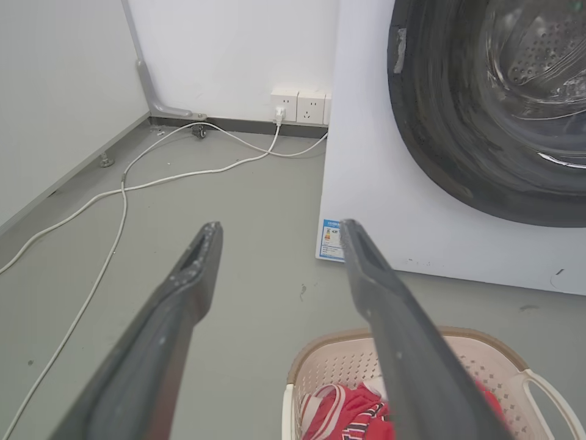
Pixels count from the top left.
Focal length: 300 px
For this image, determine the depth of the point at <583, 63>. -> roughly 0.346 m
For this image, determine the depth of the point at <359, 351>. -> roughly 0.411 m
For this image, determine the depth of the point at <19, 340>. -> roughly 0.555 m
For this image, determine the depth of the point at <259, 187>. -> roughly 0.907 m
